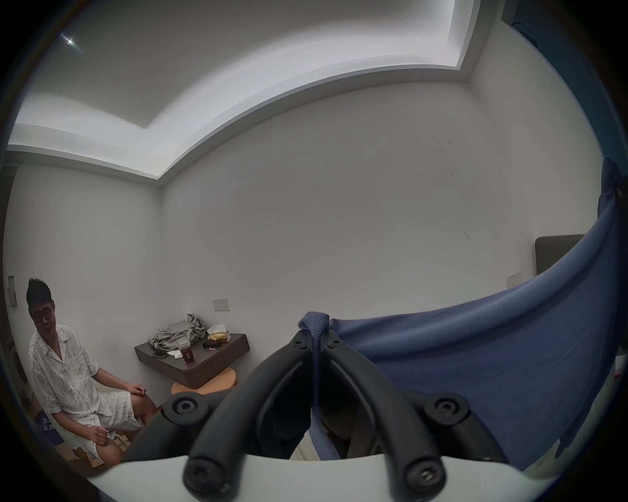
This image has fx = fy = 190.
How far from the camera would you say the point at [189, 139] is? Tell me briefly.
4.4ft.
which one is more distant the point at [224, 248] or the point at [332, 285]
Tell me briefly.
Looks like the point at [224, 248].
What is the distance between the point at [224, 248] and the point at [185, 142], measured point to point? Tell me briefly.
They're about 4.1ft apart.
